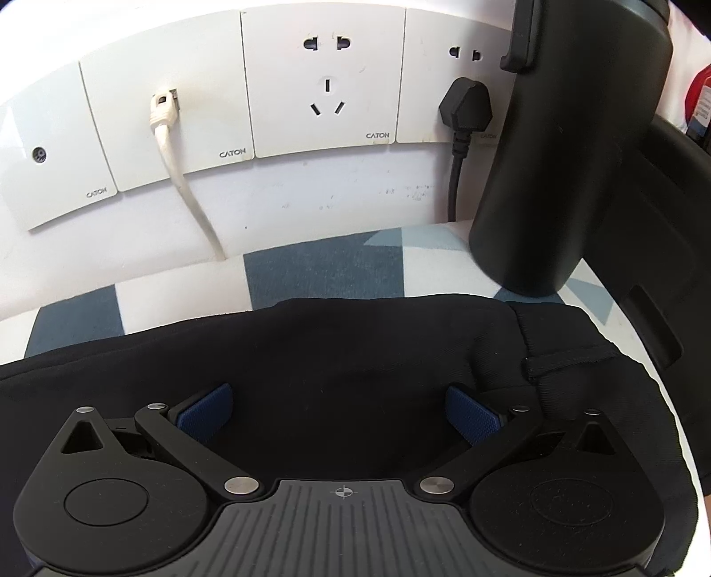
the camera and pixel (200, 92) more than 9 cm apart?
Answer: yes
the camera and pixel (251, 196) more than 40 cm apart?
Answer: no
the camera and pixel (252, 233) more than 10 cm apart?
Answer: yes
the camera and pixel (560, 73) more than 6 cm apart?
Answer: yes
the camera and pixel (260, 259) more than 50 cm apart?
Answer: no
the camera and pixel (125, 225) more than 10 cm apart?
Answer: yes
